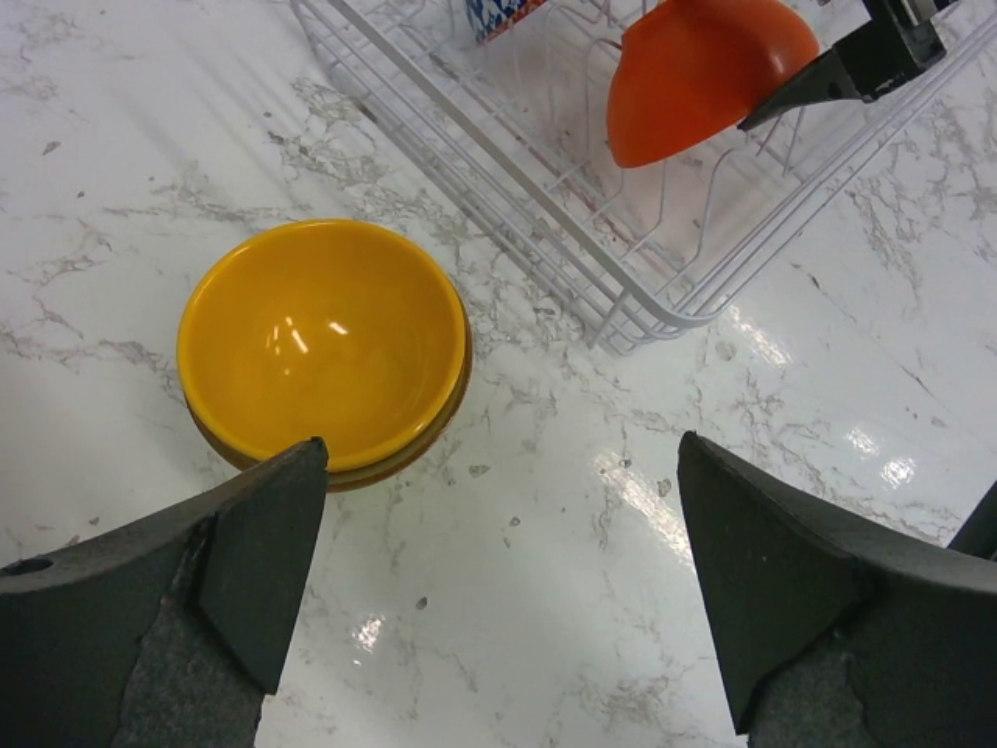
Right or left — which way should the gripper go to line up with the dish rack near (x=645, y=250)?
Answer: right
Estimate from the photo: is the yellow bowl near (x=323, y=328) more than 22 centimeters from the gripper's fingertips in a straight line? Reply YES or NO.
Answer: NO.
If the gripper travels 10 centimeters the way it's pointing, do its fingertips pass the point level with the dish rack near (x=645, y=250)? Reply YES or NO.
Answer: NO.
